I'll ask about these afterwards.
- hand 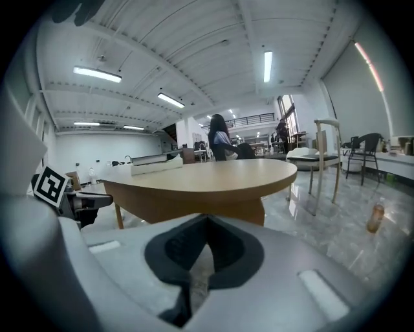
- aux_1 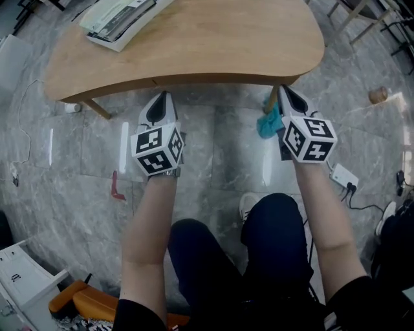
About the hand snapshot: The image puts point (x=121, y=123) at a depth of 3.74 m.
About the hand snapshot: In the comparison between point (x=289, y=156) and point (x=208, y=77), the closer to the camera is point (x=289, y=156).
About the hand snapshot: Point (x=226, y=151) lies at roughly 1.40 m from the camera.
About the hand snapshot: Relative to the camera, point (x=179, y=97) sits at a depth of 3.33 m.
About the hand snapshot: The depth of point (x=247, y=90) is 3.14 m.
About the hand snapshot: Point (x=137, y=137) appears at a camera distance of 4.84 m.
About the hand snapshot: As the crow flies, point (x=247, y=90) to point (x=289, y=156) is 2.97 m.
